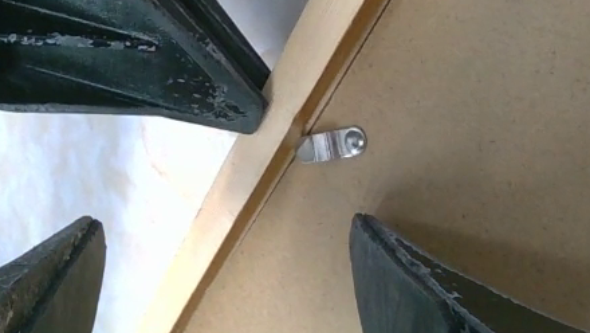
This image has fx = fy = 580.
Relative to the gripper, the small metal clip @ [335, 144] is on the right.
Looking down the gripper's axis, the fingertips are behind the small metal clip @ [335, 144] by 20 mm.
